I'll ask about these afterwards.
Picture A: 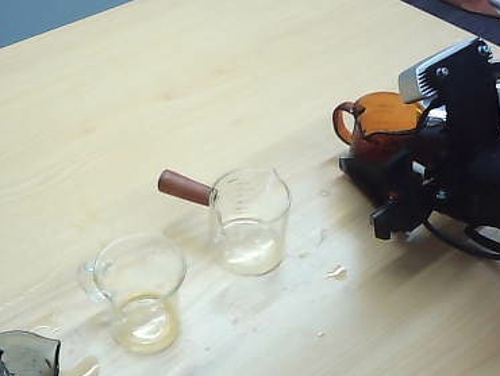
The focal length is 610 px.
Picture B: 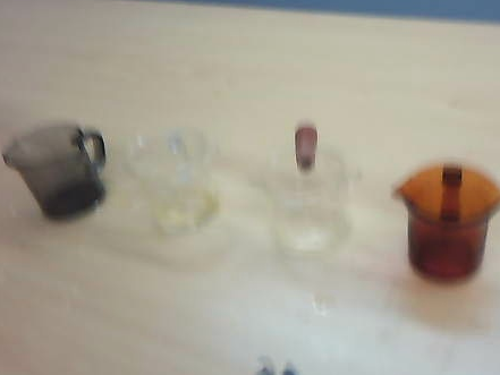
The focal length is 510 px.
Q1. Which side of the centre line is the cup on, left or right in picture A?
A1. left

